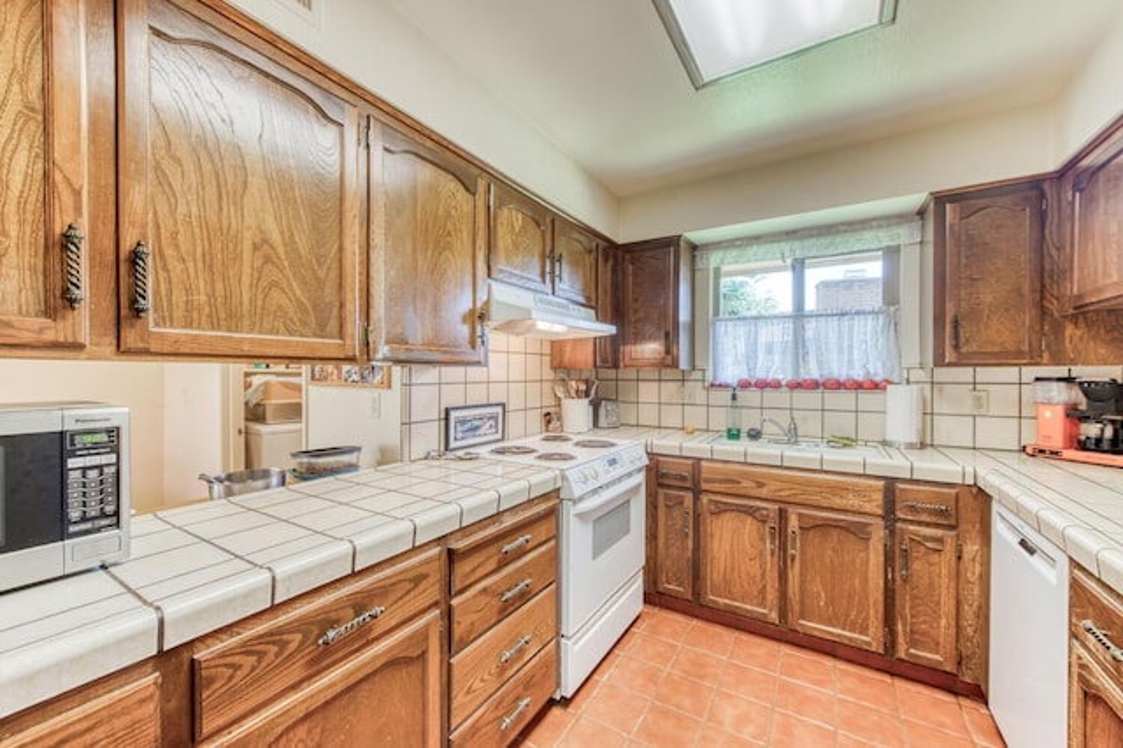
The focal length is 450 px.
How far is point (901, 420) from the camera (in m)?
2.113
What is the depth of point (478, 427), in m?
2.102
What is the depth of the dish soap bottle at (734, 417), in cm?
262.7
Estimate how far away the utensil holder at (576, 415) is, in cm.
265.0
